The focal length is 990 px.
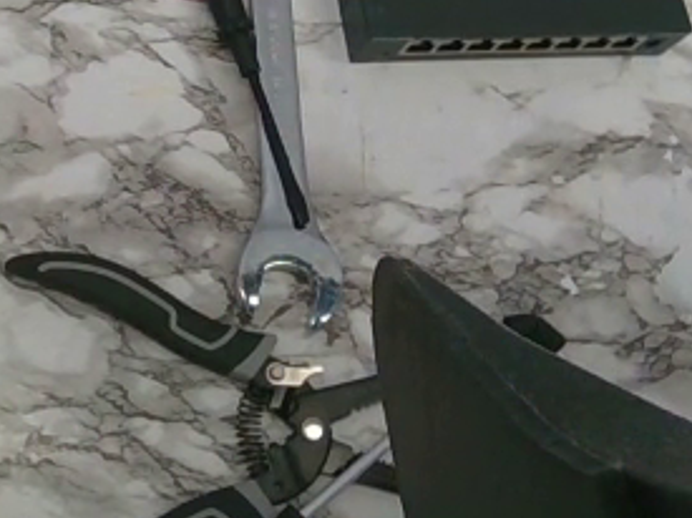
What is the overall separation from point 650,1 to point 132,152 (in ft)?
0.811

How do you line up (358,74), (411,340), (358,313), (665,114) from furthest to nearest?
(665,114), (358,74), (358,313), (411,340)

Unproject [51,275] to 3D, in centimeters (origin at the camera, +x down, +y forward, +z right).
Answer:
(0.6, 35.4, -10.8)

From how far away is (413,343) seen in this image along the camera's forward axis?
0.415 feet

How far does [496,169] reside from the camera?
17.32 inches

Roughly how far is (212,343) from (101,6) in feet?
0.493

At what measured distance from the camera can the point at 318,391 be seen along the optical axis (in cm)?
37.8

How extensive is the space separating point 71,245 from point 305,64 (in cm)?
13.0

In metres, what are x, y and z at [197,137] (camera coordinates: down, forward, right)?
(-0.050, 0.398, -0.061)

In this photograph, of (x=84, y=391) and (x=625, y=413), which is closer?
(x=625, y=413)

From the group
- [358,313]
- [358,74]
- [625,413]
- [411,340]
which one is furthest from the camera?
[358,74]

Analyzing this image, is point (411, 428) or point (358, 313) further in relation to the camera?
point (358, 313)

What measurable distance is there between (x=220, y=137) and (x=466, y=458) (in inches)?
12.21

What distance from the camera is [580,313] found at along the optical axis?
1.424ft

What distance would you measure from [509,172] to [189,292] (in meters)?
0.153

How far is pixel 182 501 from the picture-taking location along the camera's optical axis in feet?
1.176

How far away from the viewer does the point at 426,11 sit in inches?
16.64

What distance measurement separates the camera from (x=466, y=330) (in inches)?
4.54

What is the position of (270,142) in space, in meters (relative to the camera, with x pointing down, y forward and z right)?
(-0.047, 0.398, -0.031)

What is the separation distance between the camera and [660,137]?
0.474 m

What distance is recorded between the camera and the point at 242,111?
40.7cm

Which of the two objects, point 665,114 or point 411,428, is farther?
point 665,114
